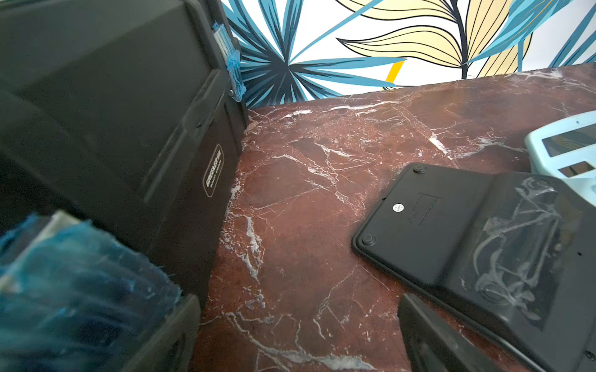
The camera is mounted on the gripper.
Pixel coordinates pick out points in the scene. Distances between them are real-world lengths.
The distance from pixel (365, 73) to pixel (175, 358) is 45.3 cm.
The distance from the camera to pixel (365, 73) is 40.2 cm.
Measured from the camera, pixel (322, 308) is 16.9 cm away.
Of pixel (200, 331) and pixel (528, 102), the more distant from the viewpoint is pixel (528, 102).
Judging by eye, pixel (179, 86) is 15.4 cm from the camera.
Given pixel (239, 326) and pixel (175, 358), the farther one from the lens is pixel (239, 326).
